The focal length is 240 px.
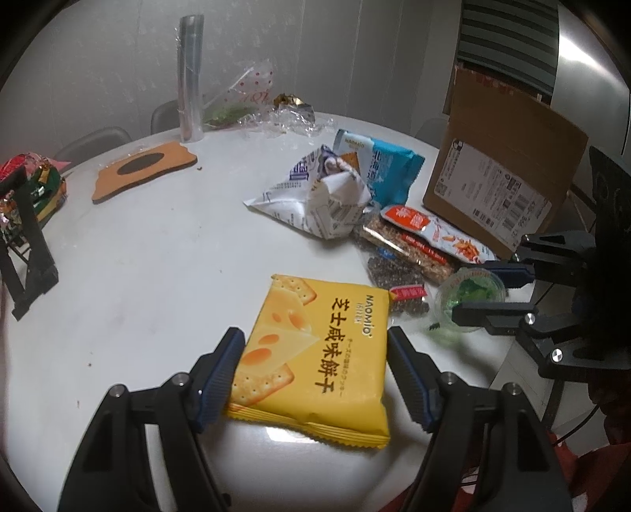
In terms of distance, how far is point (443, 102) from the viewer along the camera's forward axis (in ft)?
4.68

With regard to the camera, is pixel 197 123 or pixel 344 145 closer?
pixel 344 145

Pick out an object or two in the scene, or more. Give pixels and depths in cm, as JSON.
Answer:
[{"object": "yellow cracker packet", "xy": [316, 355], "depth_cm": 10.6}, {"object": "counter", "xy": [150, 276], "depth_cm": 16.3}]

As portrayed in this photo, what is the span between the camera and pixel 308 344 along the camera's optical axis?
0.362ft

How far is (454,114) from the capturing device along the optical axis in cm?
18.7

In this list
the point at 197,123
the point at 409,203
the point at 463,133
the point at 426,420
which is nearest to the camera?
the point at 426,420

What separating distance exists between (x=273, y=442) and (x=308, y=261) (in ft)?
0.44

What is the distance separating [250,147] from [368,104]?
1.44m

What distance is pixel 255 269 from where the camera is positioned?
0.18 metres

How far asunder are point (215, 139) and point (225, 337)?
1.551ft

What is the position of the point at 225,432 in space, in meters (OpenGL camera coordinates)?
(-0.046, -0.086, -0.097)

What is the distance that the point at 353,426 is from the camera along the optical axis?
0.284 feet

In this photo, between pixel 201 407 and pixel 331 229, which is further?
pixel 331 229

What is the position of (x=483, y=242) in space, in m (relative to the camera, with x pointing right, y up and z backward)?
(0.199, 0.028, -0.233)

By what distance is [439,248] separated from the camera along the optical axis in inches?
7.34

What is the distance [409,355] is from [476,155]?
8.97 inches

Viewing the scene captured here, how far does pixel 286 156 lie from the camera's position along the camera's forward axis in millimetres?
361

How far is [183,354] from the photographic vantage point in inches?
4.89
